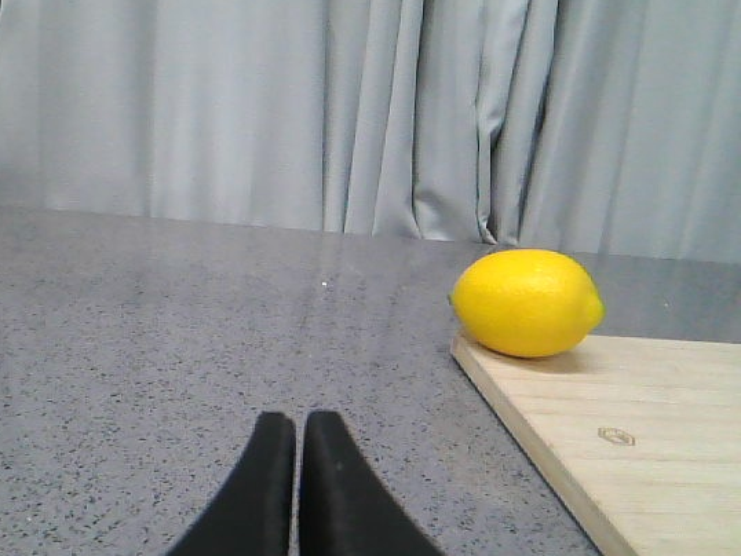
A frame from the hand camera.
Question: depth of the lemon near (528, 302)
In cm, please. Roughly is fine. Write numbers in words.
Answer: Forty centimetres

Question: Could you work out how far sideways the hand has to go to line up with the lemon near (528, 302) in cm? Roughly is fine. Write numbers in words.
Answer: Right: fourteen centimetres

